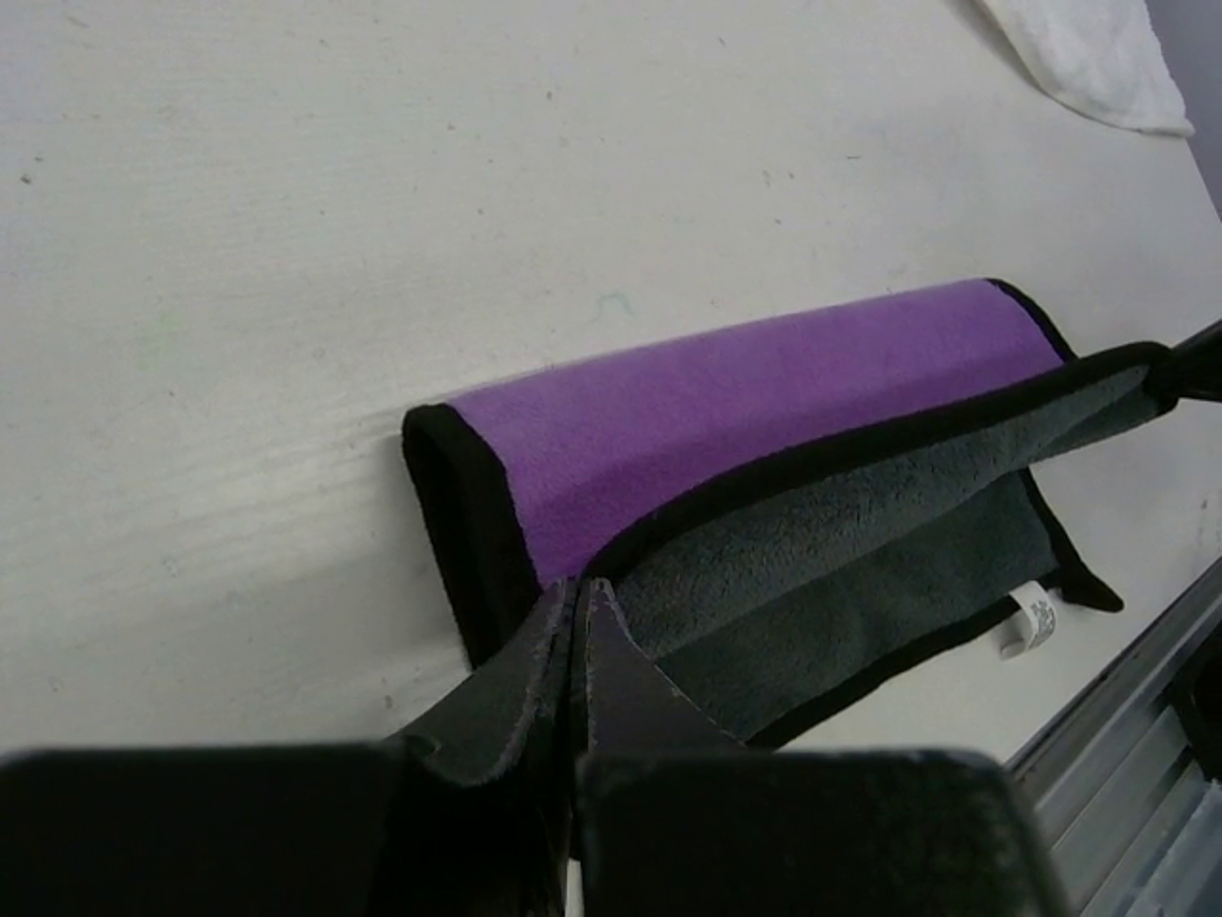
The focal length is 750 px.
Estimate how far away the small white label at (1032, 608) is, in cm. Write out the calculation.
Real size ≈ 2.9 cm
Edge pixels: (1026, 649), (1037, 583)
Size in the image = sqrt((1037 - 1026)^2 + (649 - 583)^2) = 67 px
Depth = focal length * real size / size in the image = 750 * 2.9 / 67 = 32.5 cm
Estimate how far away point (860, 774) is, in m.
0.033
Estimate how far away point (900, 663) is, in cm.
28.4
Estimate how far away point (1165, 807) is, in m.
0.354
